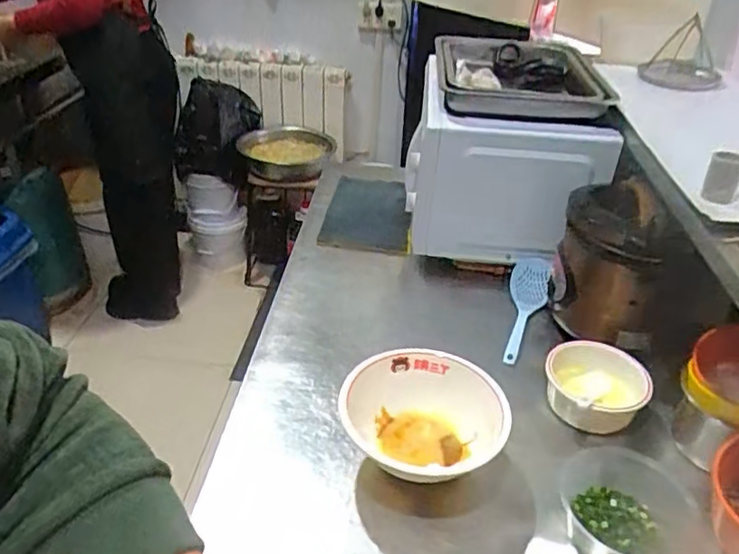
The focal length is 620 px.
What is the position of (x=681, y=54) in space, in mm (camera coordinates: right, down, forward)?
(639, -456, 1263)

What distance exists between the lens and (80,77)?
180.8 cm

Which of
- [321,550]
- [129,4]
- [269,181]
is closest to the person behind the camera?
[321,550]

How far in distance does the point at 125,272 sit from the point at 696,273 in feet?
6.17

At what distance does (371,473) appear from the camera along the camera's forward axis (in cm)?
73.6

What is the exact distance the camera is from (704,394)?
74.5 cm

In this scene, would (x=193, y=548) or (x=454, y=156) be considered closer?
(x=193, y=548)

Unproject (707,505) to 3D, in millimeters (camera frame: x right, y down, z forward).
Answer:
(374, 253, 682)

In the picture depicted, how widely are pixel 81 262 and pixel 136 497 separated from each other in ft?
6.42

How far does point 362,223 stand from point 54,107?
1.10 m

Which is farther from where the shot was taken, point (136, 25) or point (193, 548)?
point (136, 25)

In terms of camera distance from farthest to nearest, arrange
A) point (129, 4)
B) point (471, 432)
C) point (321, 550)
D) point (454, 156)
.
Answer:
point (129, 4)
point (454, 156)
point (471, 432)
point (321, 550)

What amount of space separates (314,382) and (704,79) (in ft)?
3.23

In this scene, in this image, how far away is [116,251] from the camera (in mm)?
2153

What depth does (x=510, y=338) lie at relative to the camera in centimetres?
96.2

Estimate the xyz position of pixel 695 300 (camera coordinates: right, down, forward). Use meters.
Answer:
(0.441, 0.031, 0.834)

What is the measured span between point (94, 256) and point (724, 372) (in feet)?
6.55

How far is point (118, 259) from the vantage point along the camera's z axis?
7.083 ft

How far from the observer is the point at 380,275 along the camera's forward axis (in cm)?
111.7

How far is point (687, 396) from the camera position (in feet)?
2.58

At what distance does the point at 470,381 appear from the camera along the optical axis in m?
0.77

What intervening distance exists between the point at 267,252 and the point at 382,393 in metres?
1.57

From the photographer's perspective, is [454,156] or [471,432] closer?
[471,432]
